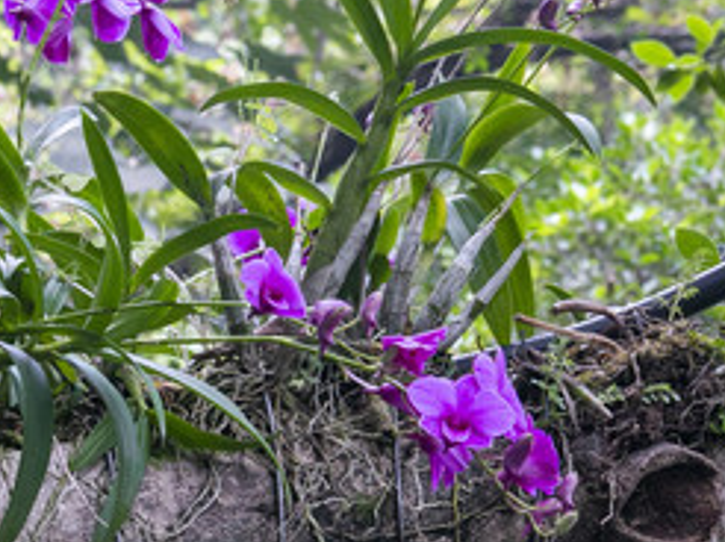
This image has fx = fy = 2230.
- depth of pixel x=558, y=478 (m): 1.20
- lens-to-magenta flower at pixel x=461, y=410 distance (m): 1.17
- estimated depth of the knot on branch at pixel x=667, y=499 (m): 1.24
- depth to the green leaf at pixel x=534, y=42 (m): 1.24
